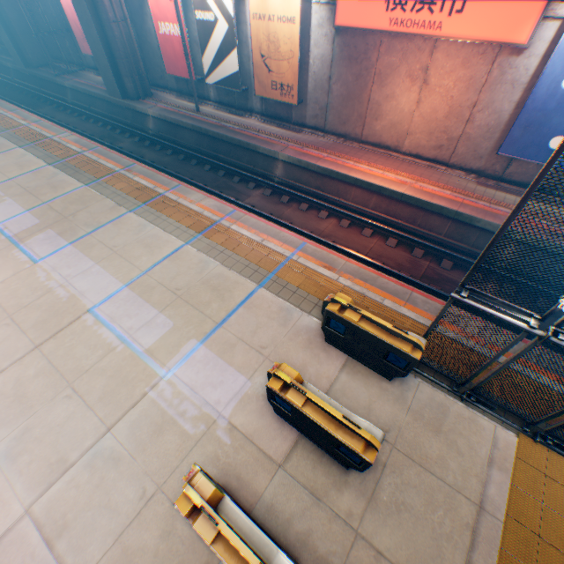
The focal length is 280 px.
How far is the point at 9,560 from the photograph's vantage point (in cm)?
429

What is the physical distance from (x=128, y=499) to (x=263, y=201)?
1105 cm

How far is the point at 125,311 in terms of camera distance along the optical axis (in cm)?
732

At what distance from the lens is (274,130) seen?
15.0m

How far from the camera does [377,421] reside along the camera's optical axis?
18.2 ft

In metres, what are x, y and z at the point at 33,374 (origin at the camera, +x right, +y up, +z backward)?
(-5.46, -2.05, -6.21)

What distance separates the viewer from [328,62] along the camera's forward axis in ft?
40.2

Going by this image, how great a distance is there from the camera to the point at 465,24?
29.7 feet

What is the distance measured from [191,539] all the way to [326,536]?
2.12 meters

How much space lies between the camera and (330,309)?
5816mm

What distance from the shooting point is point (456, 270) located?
995cm

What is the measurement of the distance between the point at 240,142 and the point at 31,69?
23.9 metres

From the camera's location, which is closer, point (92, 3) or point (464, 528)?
point (464, 528)

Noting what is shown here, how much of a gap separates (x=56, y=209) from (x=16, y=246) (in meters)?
2.04

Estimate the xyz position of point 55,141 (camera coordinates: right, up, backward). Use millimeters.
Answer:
(-11416, 7099, -14242)

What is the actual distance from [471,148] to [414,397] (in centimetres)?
1040

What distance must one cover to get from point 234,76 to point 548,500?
18754mm

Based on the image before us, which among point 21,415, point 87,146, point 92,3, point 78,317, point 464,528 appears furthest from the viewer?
point 92,3

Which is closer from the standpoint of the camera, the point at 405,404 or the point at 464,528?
the point at 464,528

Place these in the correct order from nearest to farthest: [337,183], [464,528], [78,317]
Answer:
1. [464,528]
2. [78,317]
3. [337,183]

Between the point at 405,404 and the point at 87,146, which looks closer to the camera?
the point at 405,404

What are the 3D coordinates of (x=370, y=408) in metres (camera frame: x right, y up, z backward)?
(1.79, -2.56, -5.71)

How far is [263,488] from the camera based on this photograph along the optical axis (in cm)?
486
